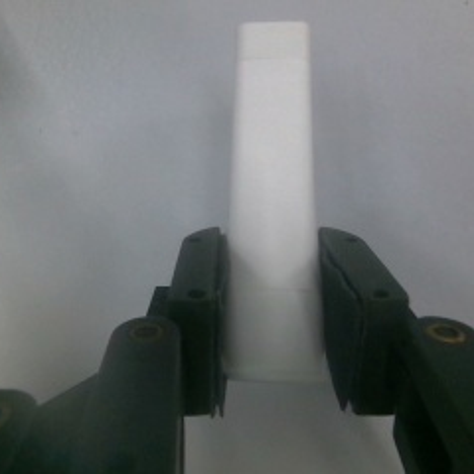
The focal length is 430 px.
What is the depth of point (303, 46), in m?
0.091
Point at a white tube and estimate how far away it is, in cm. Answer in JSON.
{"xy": [273, 350], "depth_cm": 7.7}
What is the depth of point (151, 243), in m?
0.136
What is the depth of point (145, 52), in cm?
15.5
